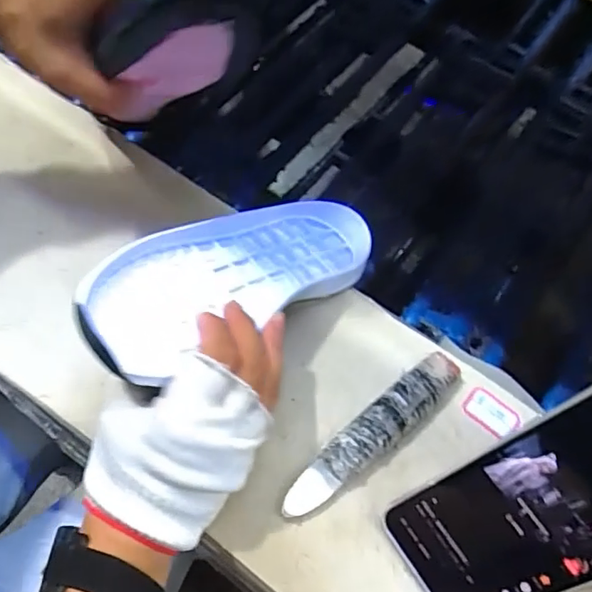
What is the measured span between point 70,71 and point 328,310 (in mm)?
246

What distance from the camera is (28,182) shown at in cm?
42.8

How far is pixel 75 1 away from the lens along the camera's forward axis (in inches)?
11.73

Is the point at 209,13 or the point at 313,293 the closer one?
the point at 209,13

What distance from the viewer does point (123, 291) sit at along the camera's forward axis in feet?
1.038

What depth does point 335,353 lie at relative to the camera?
415mm

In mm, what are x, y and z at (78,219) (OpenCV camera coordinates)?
(-182, -63, 424)

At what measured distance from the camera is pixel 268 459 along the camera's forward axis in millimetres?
366

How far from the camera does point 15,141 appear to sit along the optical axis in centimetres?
45.5

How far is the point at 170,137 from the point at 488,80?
380mm

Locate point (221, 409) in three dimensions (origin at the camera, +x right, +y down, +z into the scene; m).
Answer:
(-0.043, 0.063, 0.290)

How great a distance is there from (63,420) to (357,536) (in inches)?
8.41

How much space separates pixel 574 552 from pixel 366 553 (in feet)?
0.373

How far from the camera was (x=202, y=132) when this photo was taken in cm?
60.7

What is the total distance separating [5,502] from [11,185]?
0.316 m

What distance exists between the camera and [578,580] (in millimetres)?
303

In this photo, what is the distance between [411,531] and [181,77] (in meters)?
0.322

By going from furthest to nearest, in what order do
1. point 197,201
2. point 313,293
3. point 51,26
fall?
point 197,201 → point 313,293 → point 51,26

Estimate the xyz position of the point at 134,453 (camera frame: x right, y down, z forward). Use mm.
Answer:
(-89, 86, 276)

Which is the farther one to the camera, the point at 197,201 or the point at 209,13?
the point at 197,201

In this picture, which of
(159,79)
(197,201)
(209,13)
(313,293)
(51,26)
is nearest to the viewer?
(209,13)

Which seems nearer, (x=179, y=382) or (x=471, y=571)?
(x=179, y=382)

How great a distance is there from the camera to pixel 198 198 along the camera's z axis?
0.453 metres
